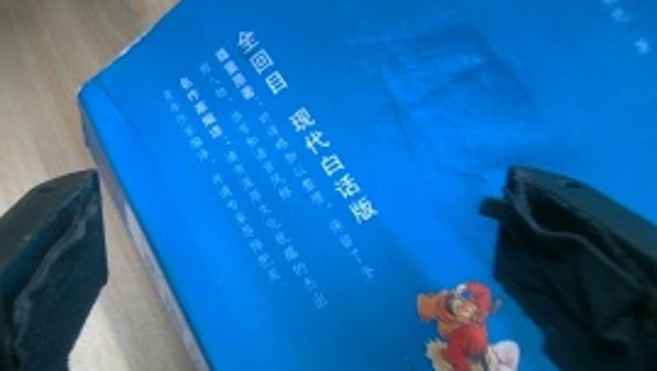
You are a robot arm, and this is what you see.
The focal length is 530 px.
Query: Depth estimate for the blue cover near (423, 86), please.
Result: Approximately 12.2 cm.
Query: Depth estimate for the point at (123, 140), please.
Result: Approximately 13.3 cm.
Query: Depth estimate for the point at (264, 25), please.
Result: Approximately 13.0 cm.
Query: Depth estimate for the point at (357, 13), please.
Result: Approximately 12.6 cm.
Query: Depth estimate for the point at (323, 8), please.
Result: Approximately 12.7 cm.
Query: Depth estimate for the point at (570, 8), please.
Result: Approximately 11.3 cm.
